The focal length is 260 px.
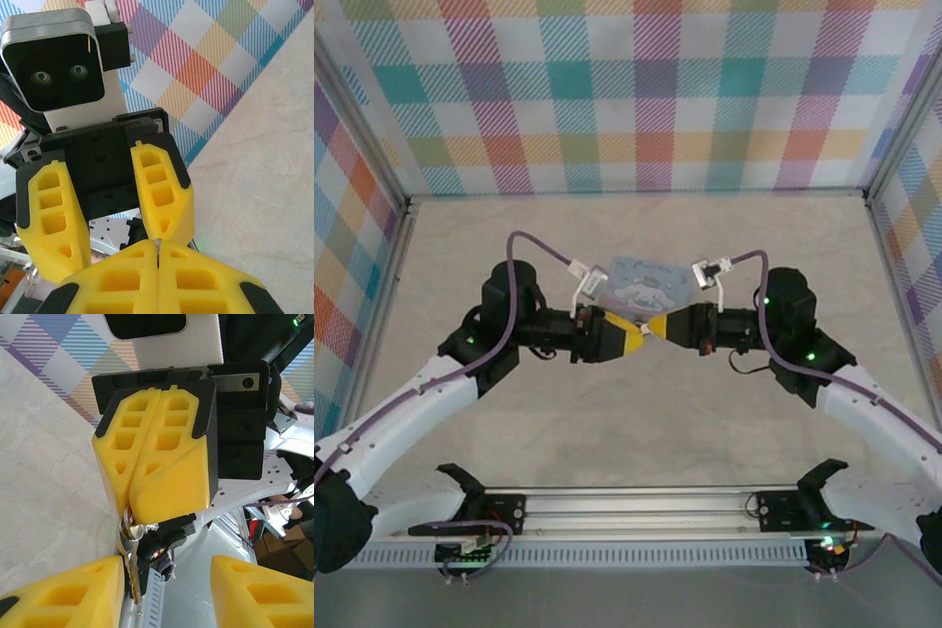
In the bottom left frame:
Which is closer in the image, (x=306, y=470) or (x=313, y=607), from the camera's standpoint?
(x=313, y=607)

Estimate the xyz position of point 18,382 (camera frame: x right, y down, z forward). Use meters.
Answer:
(-0.300, -0.192, 0.563)

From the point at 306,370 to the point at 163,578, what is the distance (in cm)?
57.7

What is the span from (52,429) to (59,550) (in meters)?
0.27

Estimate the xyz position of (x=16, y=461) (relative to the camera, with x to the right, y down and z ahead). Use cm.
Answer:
(-23.8, -1.5, 44.0)

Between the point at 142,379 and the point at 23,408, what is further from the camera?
the point at 23,408

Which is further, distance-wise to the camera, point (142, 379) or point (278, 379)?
point (278, 379)

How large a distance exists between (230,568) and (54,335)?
28.00 inches

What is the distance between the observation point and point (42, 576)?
36.1cm

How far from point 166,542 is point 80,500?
7.11 inches

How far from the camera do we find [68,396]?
2.314 ft

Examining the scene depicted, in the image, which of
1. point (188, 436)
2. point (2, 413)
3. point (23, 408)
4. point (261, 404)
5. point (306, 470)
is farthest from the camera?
point (23, 408)

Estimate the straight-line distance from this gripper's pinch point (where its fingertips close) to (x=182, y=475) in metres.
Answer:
0.03

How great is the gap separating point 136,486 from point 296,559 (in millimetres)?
3588

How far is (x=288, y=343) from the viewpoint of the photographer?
0.18 meters

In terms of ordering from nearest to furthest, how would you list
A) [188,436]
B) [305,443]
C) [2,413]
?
[188,436]
[305,443]
[2,413]

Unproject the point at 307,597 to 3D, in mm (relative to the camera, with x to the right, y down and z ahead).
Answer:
(36, 31, 60)

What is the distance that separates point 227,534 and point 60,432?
64.9 cm

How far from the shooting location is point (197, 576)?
0.63m

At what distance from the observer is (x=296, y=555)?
302.6 cm

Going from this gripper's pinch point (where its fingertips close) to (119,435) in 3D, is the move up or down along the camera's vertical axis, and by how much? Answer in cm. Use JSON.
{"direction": "up", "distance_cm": 5.1}

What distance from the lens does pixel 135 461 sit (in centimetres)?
9.7

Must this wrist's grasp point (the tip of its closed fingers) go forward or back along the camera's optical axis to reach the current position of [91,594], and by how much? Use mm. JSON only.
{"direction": "back", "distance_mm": 28}

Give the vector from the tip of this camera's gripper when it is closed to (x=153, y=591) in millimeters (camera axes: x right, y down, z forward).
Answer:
(-9, 198, 404)

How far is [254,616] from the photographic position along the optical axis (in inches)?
2.13

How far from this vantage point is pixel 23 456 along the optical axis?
45.7cm

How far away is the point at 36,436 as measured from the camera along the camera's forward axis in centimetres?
51.0
